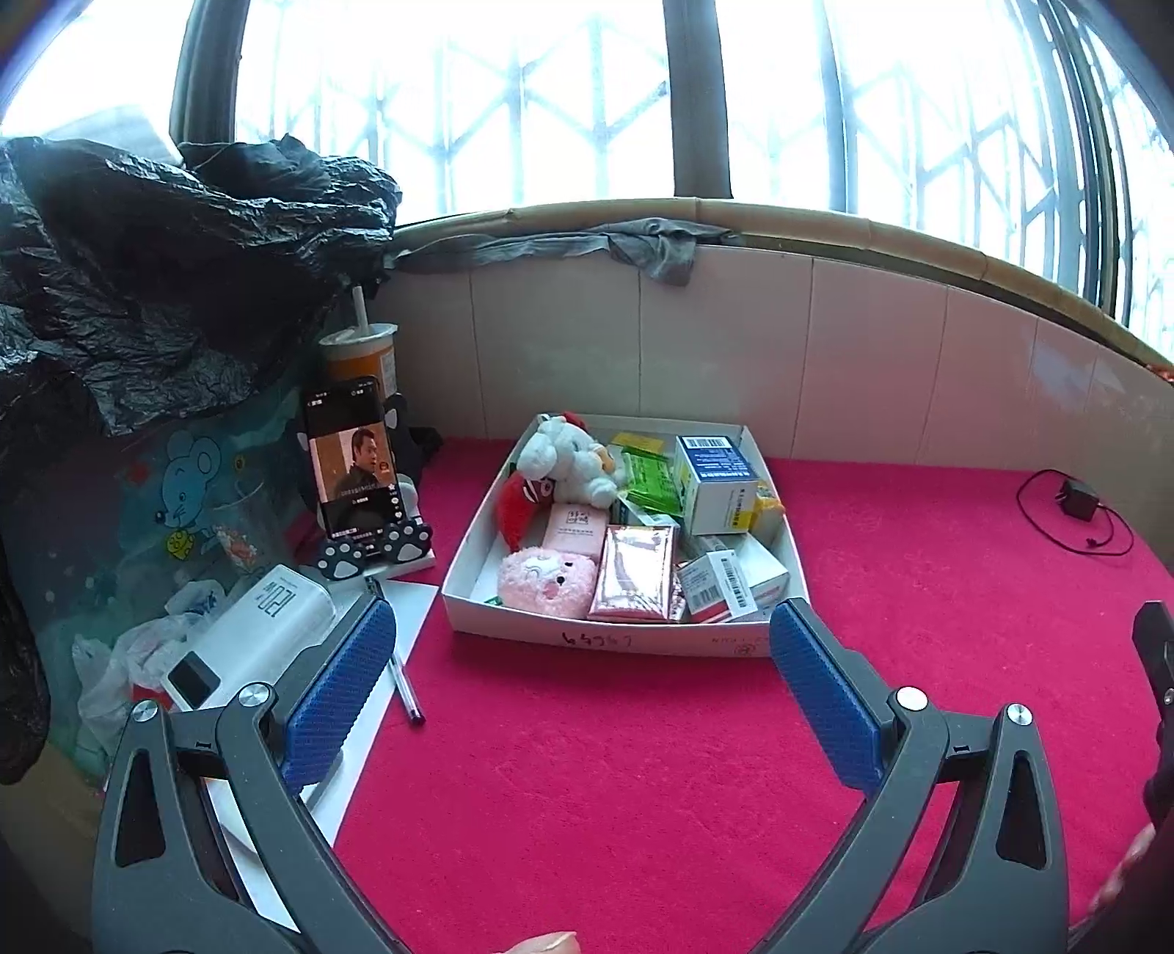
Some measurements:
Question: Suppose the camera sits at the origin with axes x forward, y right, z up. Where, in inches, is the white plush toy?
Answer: (15.1, -0.7, 0.9)

